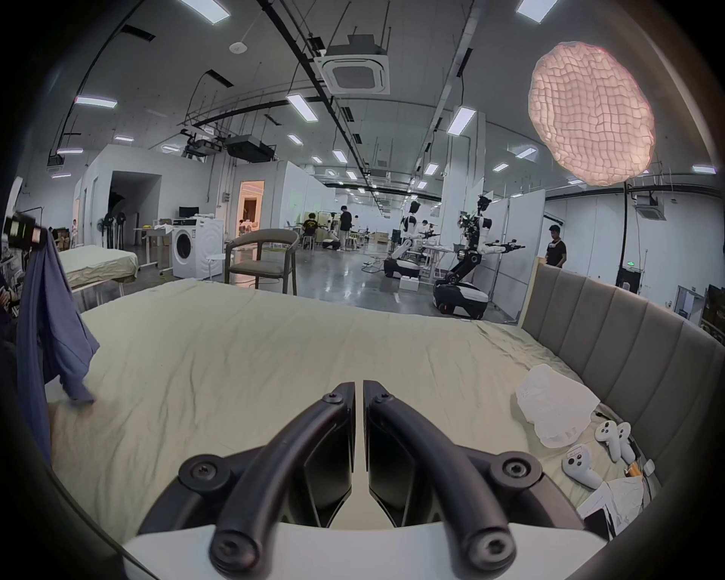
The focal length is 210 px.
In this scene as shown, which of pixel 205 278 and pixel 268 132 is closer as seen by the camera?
pixel 205 278

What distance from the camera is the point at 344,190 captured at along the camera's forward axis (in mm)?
7632

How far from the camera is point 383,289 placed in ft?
10.821

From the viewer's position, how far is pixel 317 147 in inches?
290.44

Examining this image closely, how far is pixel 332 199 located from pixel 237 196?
12.131 feet

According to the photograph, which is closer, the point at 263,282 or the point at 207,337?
the point at 207,337

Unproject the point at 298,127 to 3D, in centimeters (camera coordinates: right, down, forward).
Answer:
(-252.4, -640.7, 663.2)

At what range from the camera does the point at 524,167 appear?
601.5 centimetres

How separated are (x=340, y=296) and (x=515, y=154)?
7838 millimetres

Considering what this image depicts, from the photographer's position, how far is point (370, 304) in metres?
2.572

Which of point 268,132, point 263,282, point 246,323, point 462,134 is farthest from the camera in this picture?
point 268,132

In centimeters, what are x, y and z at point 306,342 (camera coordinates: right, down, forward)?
(-17.2, 15.9, 62.8)

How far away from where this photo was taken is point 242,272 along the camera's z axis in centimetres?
158.8

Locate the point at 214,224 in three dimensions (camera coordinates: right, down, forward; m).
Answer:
(-2.092, -0.925, 2.464)

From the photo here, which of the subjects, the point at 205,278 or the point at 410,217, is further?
the point at 410,217

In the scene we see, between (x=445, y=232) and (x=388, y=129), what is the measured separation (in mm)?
4514

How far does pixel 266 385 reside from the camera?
417 mm

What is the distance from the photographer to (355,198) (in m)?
7.637

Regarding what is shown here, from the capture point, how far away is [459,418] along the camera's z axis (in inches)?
15.22

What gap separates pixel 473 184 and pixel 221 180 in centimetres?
831.0

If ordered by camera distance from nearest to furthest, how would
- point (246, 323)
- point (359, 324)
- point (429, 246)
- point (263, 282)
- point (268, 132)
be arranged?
point (246, 323)
point (359, 324)
point (263, 282)
point (429, 246)
point (268, 132)

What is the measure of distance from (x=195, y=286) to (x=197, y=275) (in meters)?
1.923

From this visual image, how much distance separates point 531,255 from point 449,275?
44.30 inches
